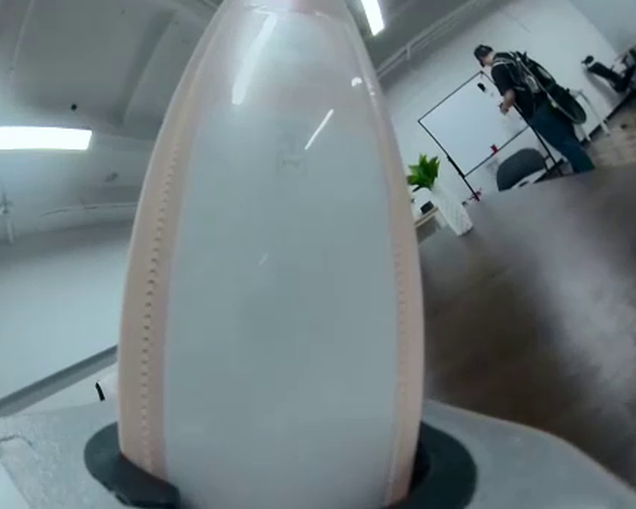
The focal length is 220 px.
<question>Report the depth value at the point at (101,216). Report lengths in cm.</question>
<answer>213cm</answer>
<question>what depth is the point at (394,105) at
Report lengths in cm.</question>
<answer>338cm</answer>
<question>Distance between the point at (119,230) and the point at (460,139) please
Report lengths in cm.</question>
<answer>470cm</answer>
<question>Relative to the point at (119,230), how far back does the point at (411,123) sit (cm)?</question>
<answer>97cm</answer>
<question>Guess how far the point at (460,139) is from the lens. Report lengths in cm.</question>
<answer>255cm</answer>
<question>Work out how far the point at (116,203) is from the camera's viewpoint. Report lengths in cm.</question>
<answer>212cm</answer>
<question>In this picture, how far from the camera is the point at (426,207) (cm)?</question>
<answer>284cm</answer>
<question>How much distance lies between the point at (426,207) and the point at (101,216), point to point (cm)?</question>
<answer>430cm</answer>
